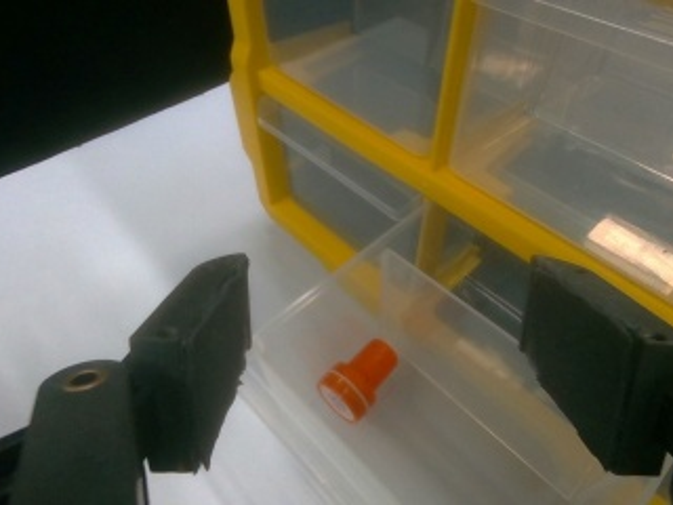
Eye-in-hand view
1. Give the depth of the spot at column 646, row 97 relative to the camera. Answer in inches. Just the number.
4.9
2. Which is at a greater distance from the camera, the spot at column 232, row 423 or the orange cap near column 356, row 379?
spot at column 232, row 423
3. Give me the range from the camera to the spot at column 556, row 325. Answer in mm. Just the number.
87
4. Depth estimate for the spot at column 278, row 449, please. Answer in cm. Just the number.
23.5
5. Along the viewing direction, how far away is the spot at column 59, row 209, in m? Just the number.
0.359
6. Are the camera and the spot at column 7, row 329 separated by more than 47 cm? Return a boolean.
false
